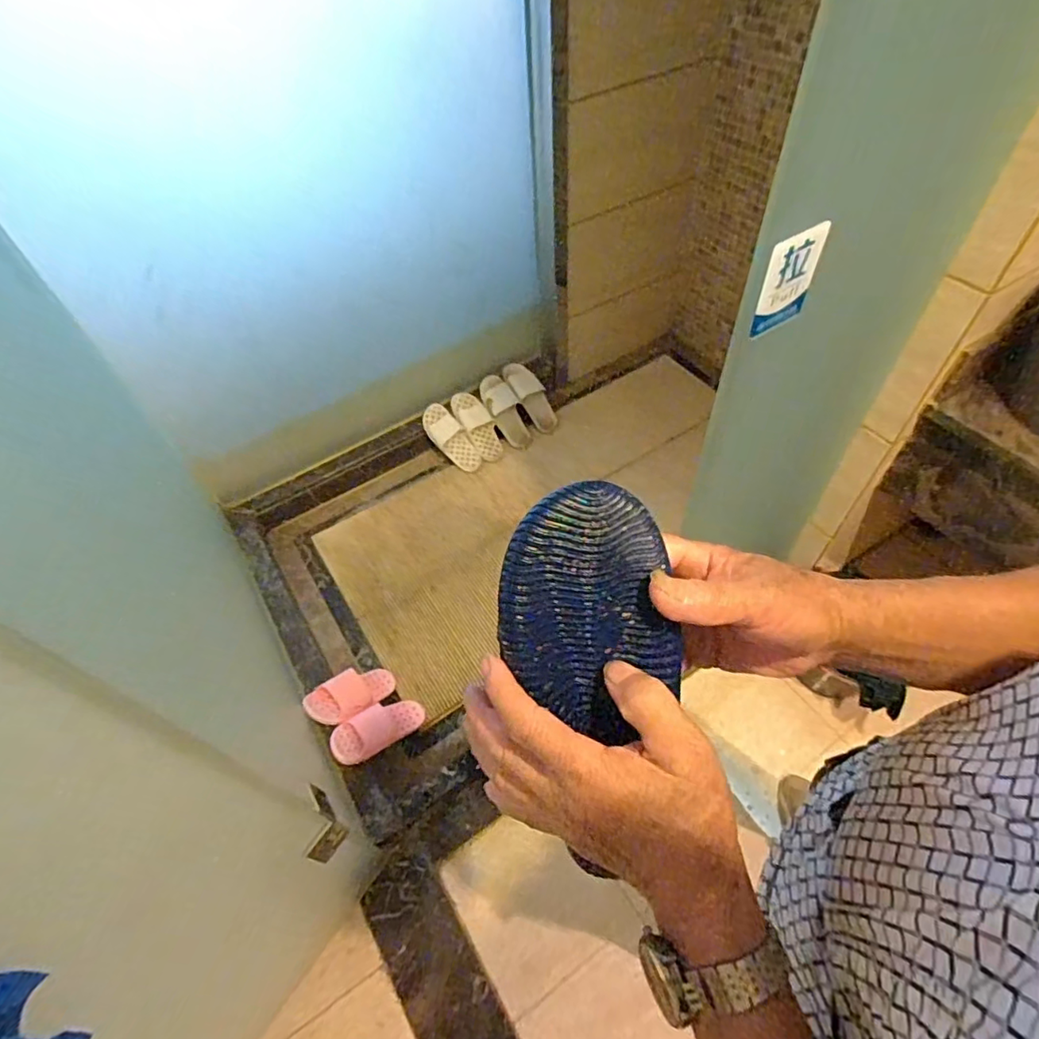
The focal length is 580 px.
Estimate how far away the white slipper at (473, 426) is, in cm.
187.3
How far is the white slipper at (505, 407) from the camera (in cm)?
190.2
